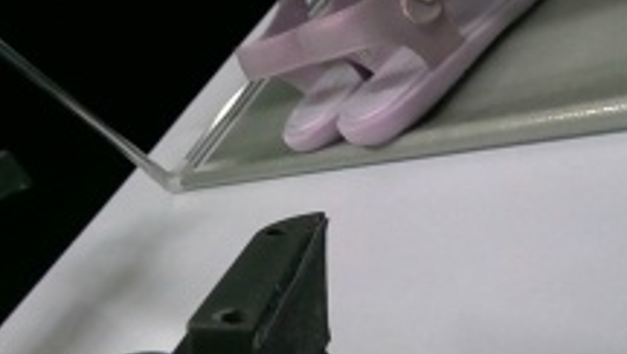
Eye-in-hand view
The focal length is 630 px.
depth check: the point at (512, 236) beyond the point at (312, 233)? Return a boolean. true
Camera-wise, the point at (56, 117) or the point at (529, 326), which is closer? the point at (529, 326)
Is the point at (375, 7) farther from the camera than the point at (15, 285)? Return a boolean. false
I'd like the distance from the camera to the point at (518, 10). 10.9 in
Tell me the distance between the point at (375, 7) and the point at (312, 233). 6.7 in
